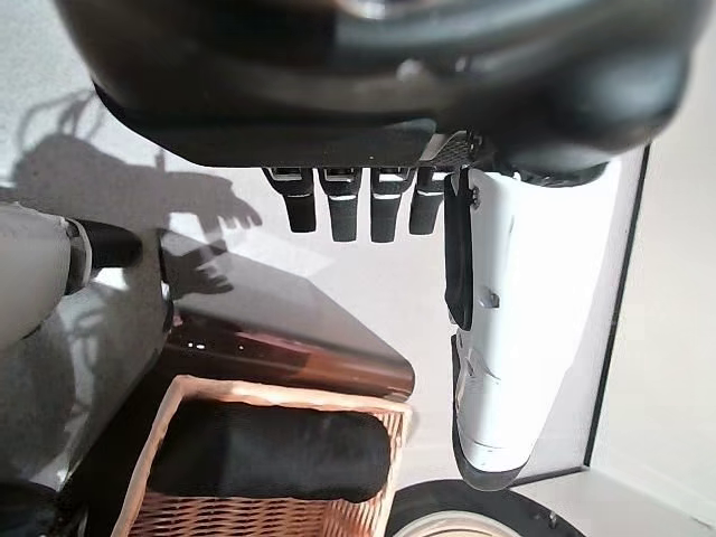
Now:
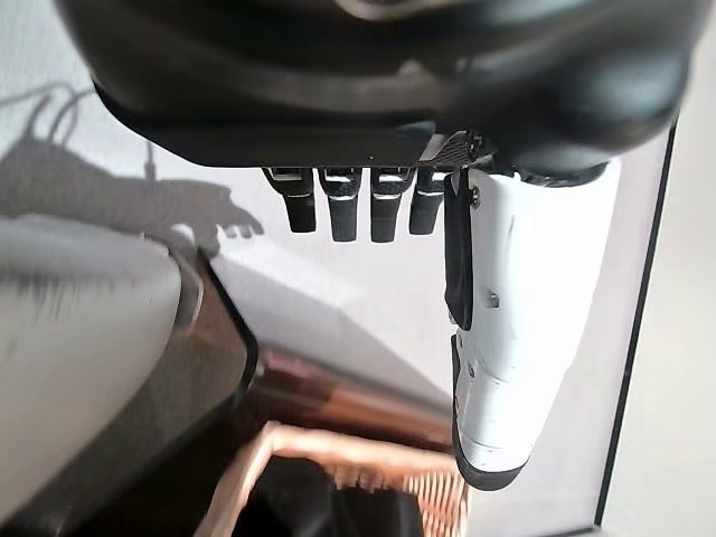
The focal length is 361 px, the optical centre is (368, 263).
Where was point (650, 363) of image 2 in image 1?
[636, 311]
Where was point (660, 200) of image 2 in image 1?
[648, 149]
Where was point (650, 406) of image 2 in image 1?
[635, 352]
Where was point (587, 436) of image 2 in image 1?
[574, 383]
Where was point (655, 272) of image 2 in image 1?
[641, 222]
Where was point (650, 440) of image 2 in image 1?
[634, 383]
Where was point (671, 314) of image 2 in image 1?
[657, 263]
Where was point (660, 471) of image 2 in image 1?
[643, 412]
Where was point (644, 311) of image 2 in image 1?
[631, 261]
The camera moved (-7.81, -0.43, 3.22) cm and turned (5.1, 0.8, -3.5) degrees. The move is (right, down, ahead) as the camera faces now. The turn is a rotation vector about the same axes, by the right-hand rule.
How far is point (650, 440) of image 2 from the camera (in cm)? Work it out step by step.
In image 1: (634, 383)
Lens distortion: small
Without the rotation = (634, 383) rotated by (-5.1, -0.8, 3.5) degrees = (627, 435)
Shift in x = 627 - 650 = -23 px
Pixels from centre = 627 - 368 = 259 px
Depth = (focal length × move right - pixels from centre × move ahead) / shift = (361 × (-7.81) - 259 × 3.22) / (-23) = (-2819.41 - 833.98) / (-23) = -3653.39 / (-23) = 158.8 cm
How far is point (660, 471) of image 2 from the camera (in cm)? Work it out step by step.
In image 1: (643, 412)
Lens distortion: small
Without the rotation = (643, 412) rotated by (-5.1, -0.8, 3.5) degrees = (636, 467)
Shift in x = 636 - 660 = -24 px
Pixels from centre = 636 - 368 = 268 px
Depth = (focal length × move right - pixels from centre × move ahead) / shift = (361 × (-7.81) - 268 × 3.22) / (-24) = (-2819.41 - 862.96) / (-24) = -3682.37 / (-24) = 153.4 cm
